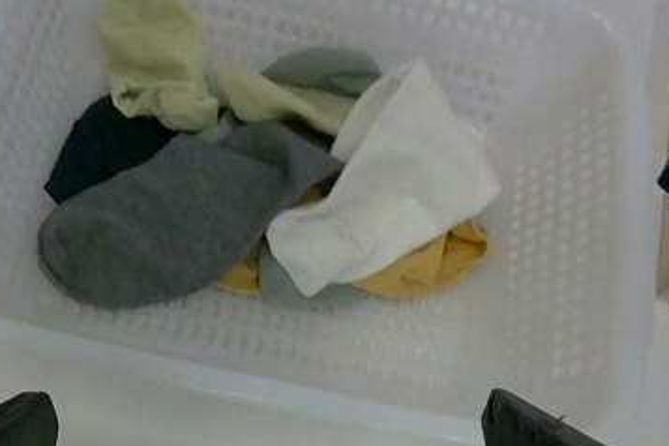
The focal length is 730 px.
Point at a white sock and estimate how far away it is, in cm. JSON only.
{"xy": [416, 178], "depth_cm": 39.6}
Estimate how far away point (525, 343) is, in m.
0.410
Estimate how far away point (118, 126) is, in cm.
42.9
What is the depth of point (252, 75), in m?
0.423
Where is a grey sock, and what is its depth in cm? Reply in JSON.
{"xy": [158, 231], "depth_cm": 42.0}
